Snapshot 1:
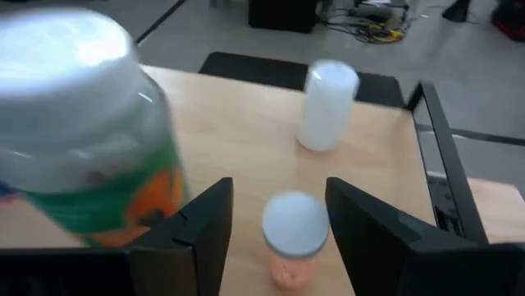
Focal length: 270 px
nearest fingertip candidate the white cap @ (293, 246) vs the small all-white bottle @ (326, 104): the white cap
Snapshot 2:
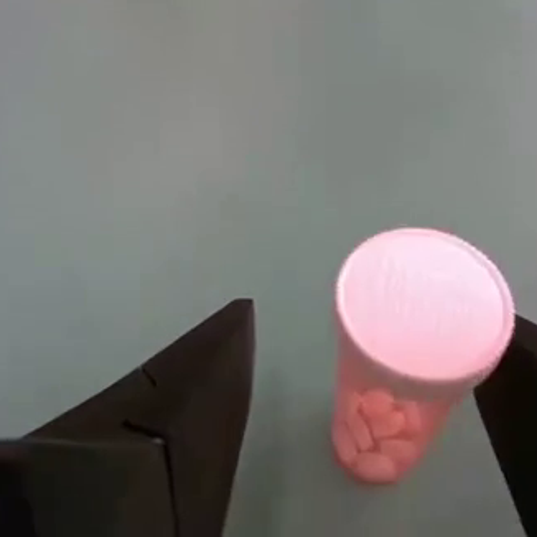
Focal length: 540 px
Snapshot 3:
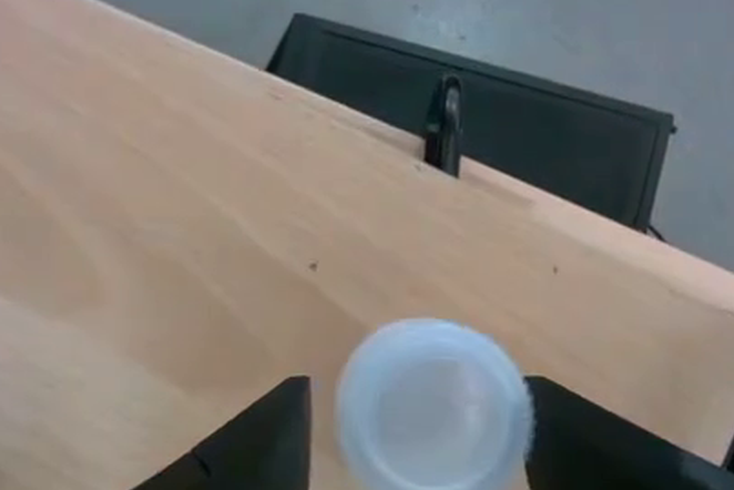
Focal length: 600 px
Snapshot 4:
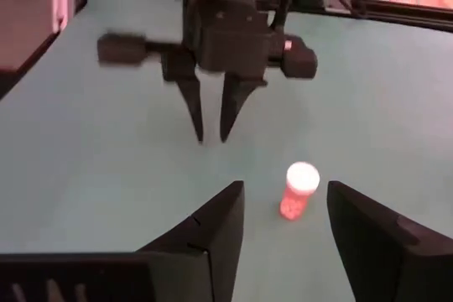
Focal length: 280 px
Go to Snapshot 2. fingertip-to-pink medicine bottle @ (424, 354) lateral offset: right by 0.1 in
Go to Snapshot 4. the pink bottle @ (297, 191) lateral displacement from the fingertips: right by 0.5 in
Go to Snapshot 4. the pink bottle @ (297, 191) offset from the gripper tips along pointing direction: 3.4 in
